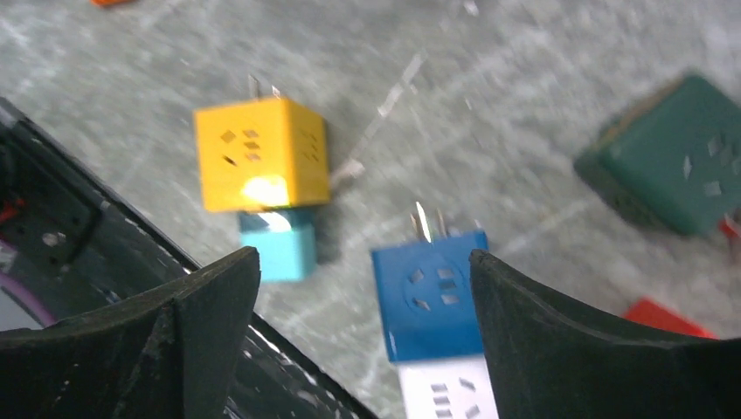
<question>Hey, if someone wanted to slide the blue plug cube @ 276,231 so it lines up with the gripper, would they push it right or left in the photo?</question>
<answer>right</answer>
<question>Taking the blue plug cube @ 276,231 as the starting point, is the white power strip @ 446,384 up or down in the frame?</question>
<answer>down</answer>
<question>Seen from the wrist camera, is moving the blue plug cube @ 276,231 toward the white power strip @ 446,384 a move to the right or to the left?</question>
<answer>right</answer>
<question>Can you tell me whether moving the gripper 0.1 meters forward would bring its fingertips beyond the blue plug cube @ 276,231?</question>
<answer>yes</answer>
